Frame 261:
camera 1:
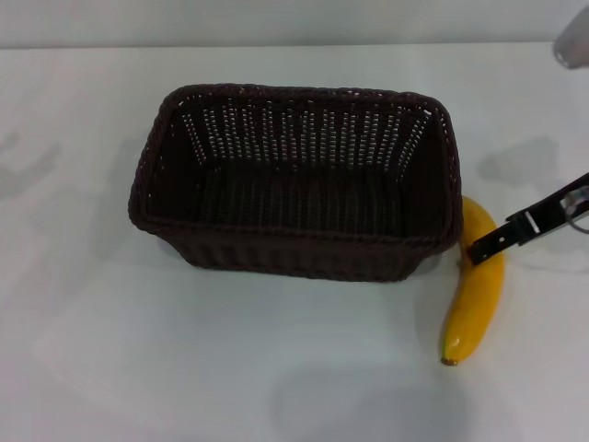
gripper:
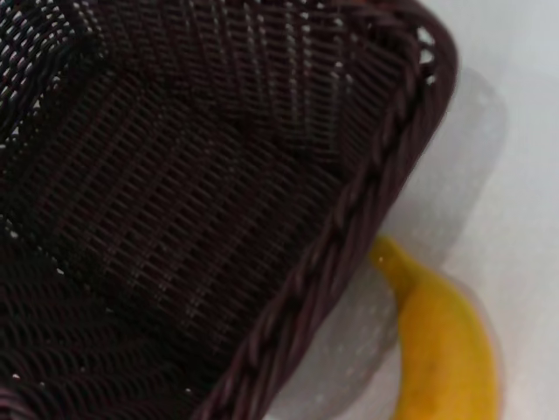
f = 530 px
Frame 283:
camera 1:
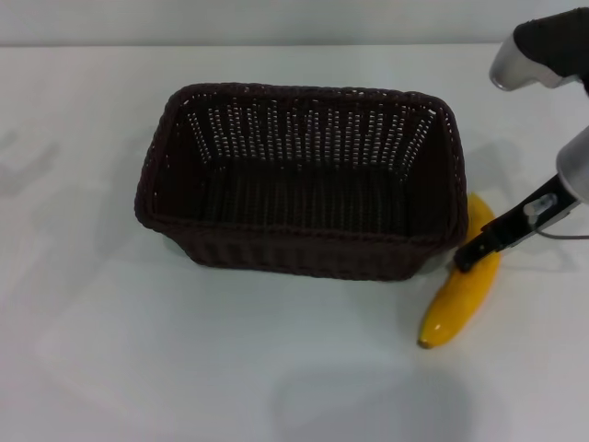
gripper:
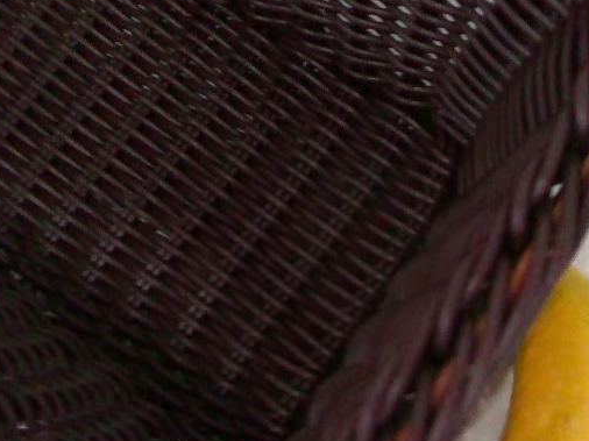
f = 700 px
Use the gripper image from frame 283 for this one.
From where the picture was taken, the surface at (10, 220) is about 247 mm away.
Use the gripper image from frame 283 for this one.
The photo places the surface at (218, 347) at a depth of 225 mm.
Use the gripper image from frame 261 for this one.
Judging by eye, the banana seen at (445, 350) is 232 mm from the camera.
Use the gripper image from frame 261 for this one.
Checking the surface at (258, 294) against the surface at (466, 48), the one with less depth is the surface at (258, 294).
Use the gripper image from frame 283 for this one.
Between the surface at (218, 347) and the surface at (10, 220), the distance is 85 mm.
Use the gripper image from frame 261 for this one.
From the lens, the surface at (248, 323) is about 250 mm away.
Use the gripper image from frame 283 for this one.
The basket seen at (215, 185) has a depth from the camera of 237 mm.
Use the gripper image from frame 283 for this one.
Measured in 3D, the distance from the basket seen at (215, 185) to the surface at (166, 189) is 17 mm.
